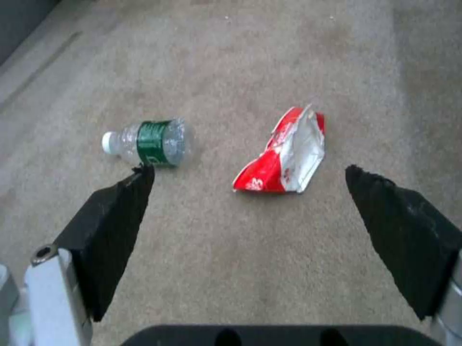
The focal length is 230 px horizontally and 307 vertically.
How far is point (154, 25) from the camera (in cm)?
74.2
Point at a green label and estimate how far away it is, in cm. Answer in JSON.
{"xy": [149, 147], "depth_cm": 38.1}
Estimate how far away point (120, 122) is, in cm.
51.5
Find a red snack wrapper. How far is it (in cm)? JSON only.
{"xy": [292, 155], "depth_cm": 30.7}
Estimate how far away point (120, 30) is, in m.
0.77
